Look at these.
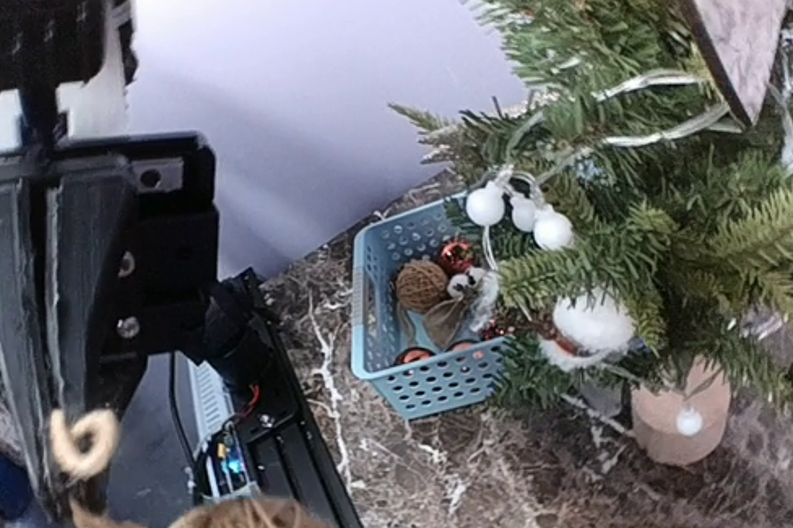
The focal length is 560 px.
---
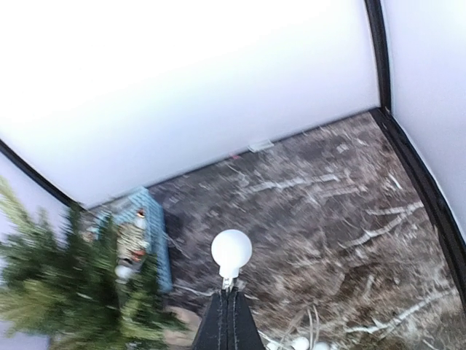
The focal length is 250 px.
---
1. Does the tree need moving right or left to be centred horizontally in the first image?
left
